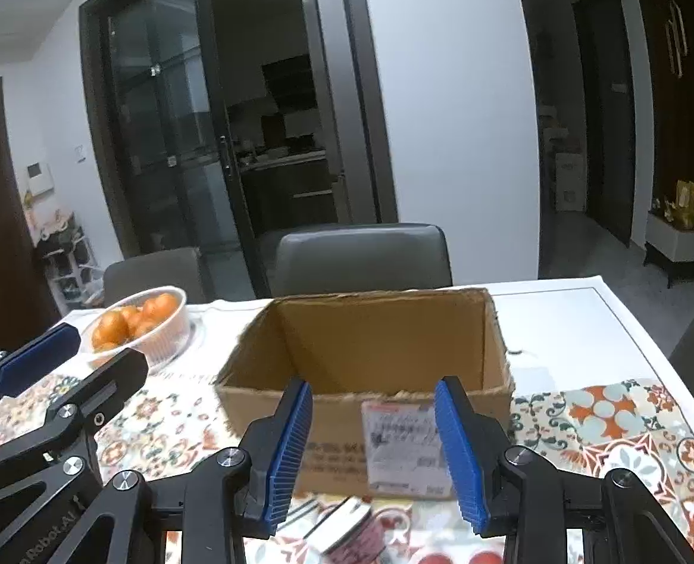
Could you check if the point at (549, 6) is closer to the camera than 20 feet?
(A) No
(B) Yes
(B) Yes
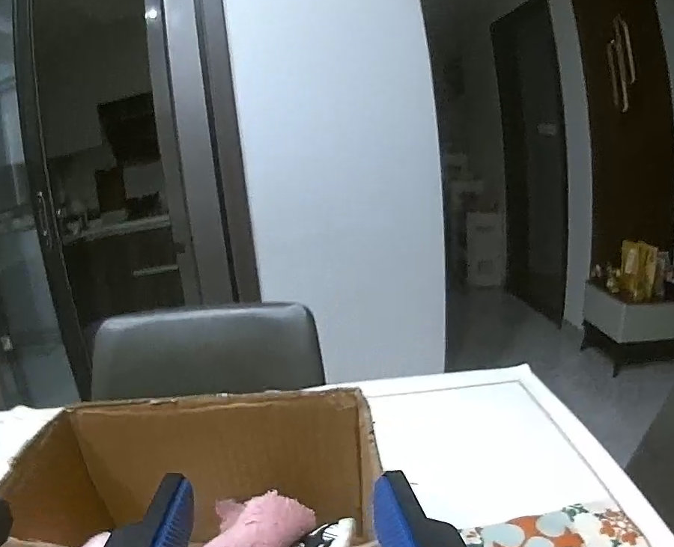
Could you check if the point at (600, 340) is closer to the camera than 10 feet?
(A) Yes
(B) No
(A) Yes
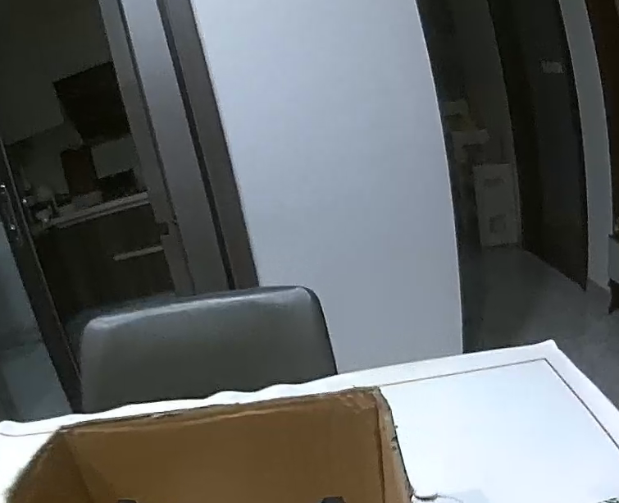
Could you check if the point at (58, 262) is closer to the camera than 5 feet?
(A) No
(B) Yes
(A) No
